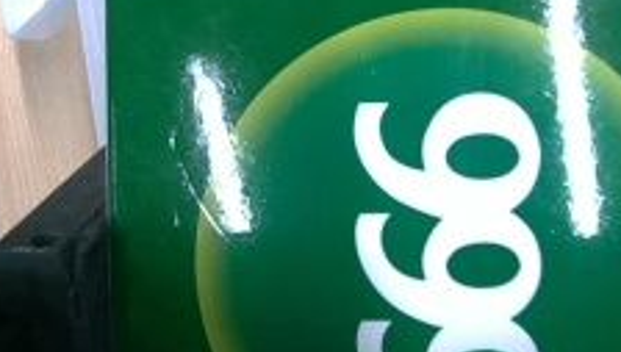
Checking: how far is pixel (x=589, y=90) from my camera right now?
Approximately 2.6 inches.

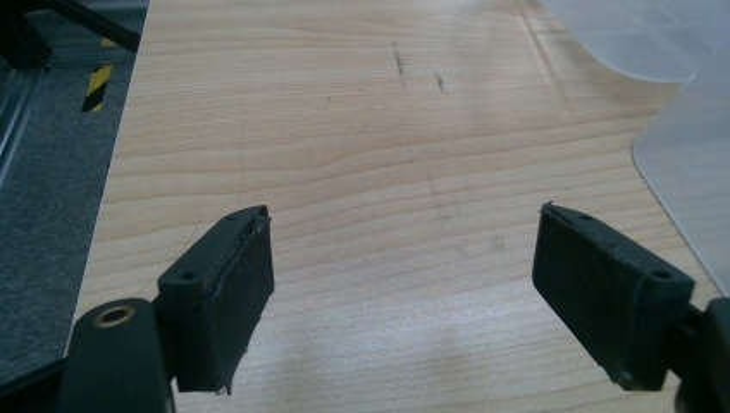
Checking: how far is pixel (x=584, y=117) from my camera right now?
Approximately 7.9 inches.

